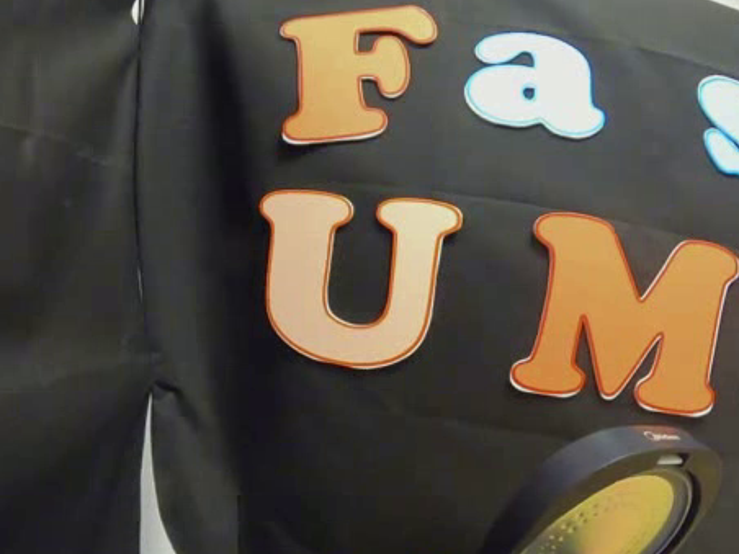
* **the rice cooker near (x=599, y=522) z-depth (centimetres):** 37.8
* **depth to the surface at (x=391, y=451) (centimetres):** 86.7
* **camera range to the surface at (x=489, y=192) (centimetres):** 84.4
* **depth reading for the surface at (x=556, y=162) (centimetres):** 82.8
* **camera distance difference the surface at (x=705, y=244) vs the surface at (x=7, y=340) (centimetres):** 20.2
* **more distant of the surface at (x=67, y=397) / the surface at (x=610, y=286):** surface at (x=610, y=286)
